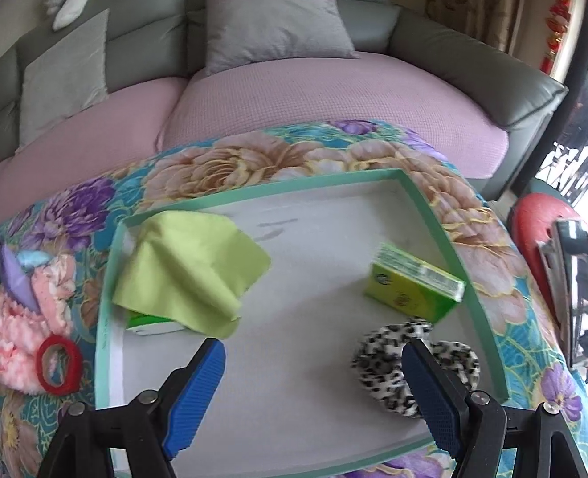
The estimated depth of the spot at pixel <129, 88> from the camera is 64.0 centimeters.
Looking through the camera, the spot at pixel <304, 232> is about 24.3 centimeters away.
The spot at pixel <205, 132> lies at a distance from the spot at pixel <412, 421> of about 46.8 centimeters.
